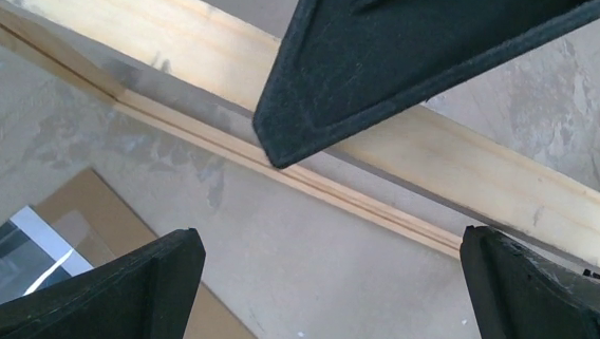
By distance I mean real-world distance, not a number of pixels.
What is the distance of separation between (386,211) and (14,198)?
33.1 centimetres

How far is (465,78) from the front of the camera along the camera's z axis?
88mm

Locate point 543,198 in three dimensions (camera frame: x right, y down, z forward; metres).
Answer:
(0.075, 0.009, 0.131)

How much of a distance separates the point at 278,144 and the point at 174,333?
0.068 m

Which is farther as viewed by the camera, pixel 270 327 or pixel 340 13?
pixel 270 327

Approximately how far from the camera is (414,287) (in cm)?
44.6

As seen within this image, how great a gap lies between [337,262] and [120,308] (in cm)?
35.1

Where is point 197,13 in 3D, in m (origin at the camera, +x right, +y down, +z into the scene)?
(-0.025, -0.039, 0.115)

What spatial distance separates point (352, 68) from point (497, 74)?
471 millimetres

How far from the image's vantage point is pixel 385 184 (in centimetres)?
46.2

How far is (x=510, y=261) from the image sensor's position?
107mm

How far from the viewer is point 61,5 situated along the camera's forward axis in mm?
112

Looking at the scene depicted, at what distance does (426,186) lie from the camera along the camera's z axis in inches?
4.97

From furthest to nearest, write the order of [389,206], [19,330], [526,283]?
[389,206]
[526,283]
[19,330]

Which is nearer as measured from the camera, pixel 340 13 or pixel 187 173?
pixel 340 13

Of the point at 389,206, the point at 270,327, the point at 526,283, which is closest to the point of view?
the point at 526,283

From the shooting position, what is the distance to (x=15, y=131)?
16.72 inches

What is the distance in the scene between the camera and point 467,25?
0.089 m

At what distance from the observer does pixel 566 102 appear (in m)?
0.508

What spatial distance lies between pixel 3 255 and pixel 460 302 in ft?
1.354

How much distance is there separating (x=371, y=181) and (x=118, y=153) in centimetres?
23.8

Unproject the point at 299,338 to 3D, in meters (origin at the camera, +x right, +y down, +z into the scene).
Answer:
(0.001, 0.156, 0.424)

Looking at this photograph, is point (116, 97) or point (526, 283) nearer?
point (526, 283)
